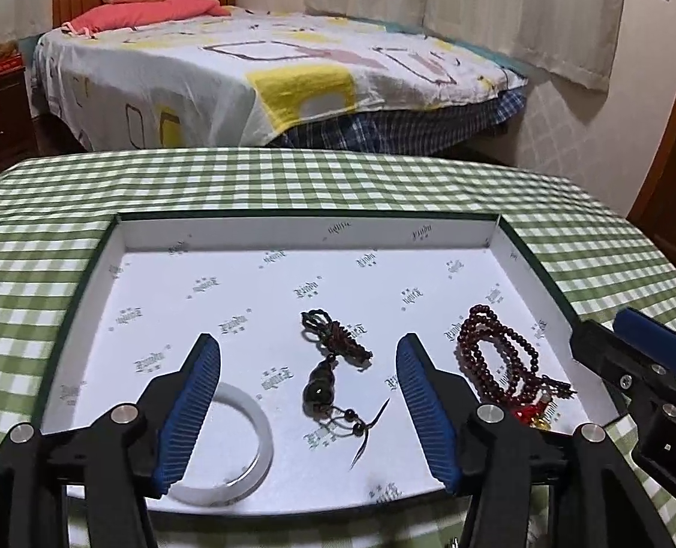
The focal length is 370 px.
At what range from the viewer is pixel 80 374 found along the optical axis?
0.575 feet

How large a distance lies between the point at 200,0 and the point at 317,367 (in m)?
2.30

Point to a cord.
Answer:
(318, 384)

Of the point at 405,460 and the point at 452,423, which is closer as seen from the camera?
the point at 452,423

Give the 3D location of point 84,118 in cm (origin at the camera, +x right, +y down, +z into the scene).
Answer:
(-85.4, -51.9, 95.7)

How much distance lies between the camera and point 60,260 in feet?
0.81

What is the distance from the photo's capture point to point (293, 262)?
28.3 centimetres

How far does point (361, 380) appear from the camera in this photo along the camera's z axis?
0.21 meters

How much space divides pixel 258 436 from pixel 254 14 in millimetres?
2476

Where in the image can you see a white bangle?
(243,456)

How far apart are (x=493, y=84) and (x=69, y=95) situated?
1.61m

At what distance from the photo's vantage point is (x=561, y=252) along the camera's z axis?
353 millimetres

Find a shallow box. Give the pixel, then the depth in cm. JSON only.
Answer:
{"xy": [309, 222], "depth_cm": 28.4}

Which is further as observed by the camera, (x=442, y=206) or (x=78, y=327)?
(x=442, y=206)

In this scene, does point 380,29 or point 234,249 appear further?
point 380,29

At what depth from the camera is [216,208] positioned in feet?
1.10

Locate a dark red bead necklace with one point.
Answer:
(495, 354)

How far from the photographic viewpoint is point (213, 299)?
0.24 m

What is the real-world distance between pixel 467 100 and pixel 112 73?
1002mm

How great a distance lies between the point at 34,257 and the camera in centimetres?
24.2

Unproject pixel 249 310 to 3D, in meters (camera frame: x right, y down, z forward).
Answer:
(-0.059, 0.025, 0.240)
